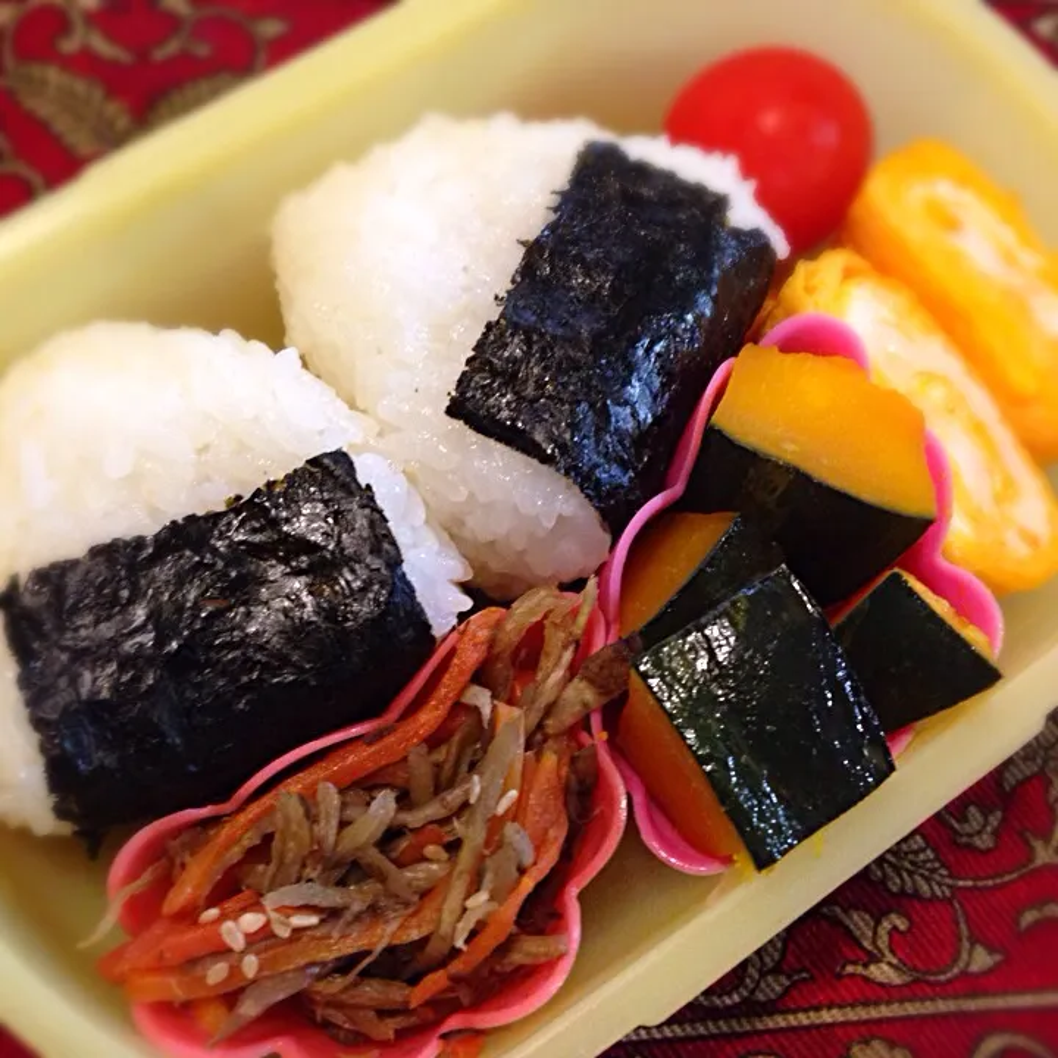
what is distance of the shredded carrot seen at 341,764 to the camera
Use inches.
7.6 in.
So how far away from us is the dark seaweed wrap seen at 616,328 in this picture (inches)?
8.0 in.
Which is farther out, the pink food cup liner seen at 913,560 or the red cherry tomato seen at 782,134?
The red cherry tomato.
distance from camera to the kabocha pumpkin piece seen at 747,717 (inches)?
7.3 in.
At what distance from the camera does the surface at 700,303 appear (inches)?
8.1 in.
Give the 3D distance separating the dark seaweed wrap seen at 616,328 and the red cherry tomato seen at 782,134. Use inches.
2.2 in.
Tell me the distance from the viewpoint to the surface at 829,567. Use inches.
8.0 in.
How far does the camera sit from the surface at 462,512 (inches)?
8.2 in.
